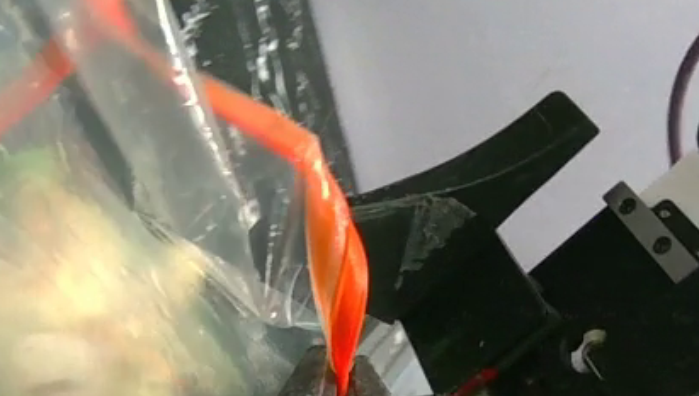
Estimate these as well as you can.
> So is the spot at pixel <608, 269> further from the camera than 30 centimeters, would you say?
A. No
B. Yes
A
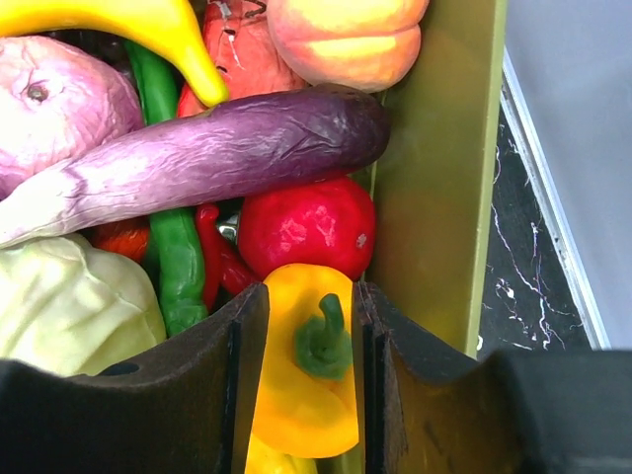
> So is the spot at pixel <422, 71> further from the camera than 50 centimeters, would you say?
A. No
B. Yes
A
